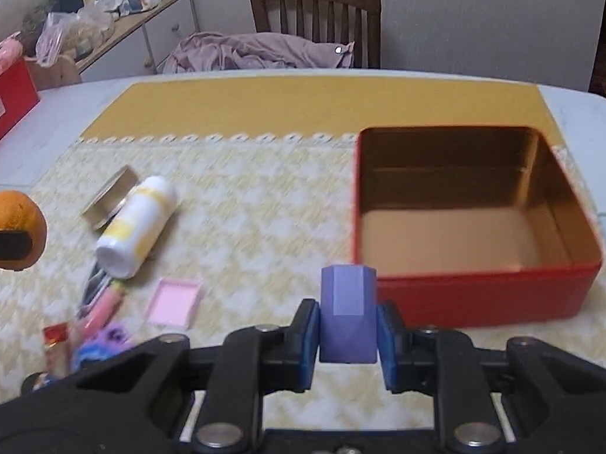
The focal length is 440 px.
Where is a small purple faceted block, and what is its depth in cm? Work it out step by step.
Position in the image: (348, 315)
Opposite edges: (349, 264), (349, 364)
Size in the image = 364 - 264 = 100 px
True size: about 3.1 cm
Distance from the camera = focal length * true size / size in the image = 440 * 3.1 / 100 = 13.6 cm
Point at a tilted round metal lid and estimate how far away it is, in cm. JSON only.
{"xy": [112, 190], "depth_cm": 38.6}
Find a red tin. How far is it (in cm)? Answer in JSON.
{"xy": [483, 294], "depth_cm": 28.4}
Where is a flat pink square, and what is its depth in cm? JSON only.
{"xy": [175, 303], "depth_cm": 34.0}
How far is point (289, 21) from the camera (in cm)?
123.3
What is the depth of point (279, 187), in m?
0.450
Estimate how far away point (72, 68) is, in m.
0.731
